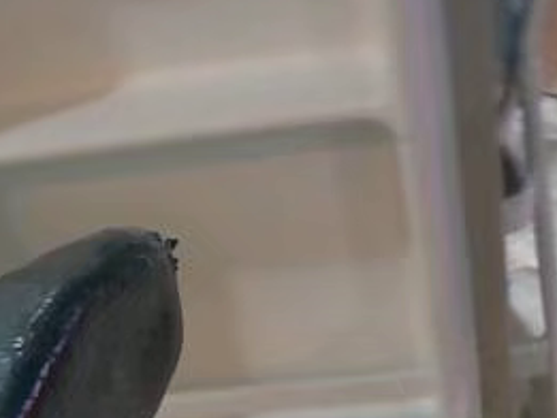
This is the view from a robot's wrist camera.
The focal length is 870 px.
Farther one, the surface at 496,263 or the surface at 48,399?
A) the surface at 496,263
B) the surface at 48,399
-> A
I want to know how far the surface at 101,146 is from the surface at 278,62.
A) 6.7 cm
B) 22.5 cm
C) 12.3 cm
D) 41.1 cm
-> C
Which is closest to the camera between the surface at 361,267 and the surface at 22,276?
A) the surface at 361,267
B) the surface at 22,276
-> B
